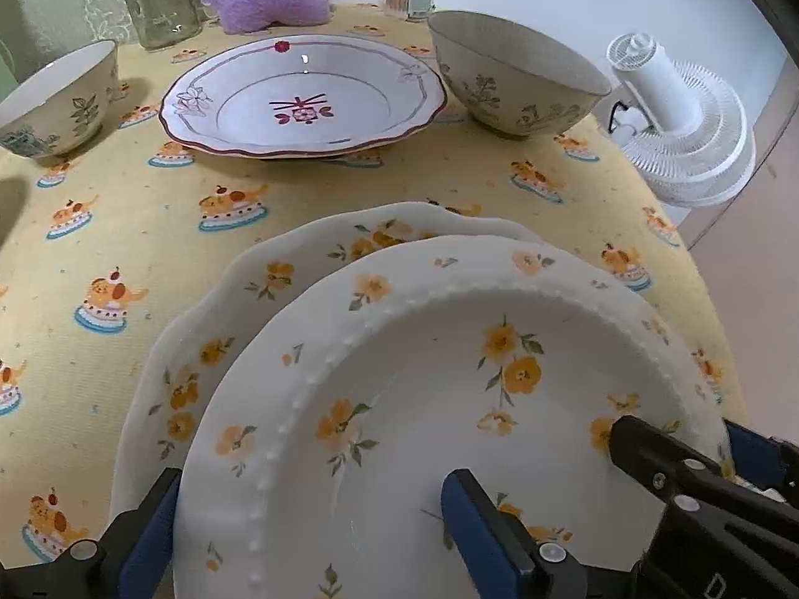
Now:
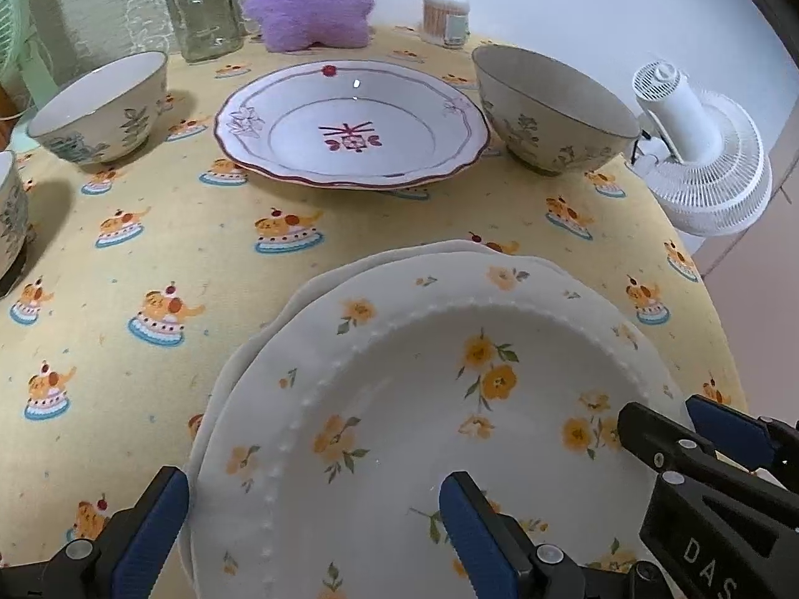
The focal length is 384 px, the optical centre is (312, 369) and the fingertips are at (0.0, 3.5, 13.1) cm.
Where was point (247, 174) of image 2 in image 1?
[193, 153]
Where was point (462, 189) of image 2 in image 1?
[419, 155]
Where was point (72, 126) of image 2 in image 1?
[22, 120]
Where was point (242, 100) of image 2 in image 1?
[191, 80]
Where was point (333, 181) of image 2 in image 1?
[273, 151]
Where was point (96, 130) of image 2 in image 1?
[46, 122]
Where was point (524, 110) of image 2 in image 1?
[482, 69]
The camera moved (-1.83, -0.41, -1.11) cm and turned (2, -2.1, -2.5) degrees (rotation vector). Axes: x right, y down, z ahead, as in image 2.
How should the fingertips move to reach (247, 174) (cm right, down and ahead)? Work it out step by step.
Match in image 1: (193, 153)
Lens distortion: too large to triangulate
Estimated depth ≈ 22.9 cm
Right of the camera ≈ -4.3 cm
Down from the camera ≈ -13.0 cm
Offset = (right, down, depth) - fingertips = (-4.3, -13.0, 22.9) - (0.0, 3.5, 13.1) = (-4.3, -16.5, 9.8) cm
Would closing now pinch that exact spot? no
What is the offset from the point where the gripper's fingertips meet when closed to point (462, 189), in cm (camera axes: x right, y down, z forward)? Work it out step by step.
Match in image 1: (419, 155)
Lens distortion: too large to triangulate
Estimated depth ≈ 21.0 cm
Right of the camera ≈ 9.5 cm
Down from the camera ≈ -11.4 cm
Offset = (right, down, depth) - fingertips = (9.5, -11.4, 21.0) - (0.0, 3.5, 13.1) = (9.5, -14.9, 7.9) cm
Would closing now pinch that exact spot? no
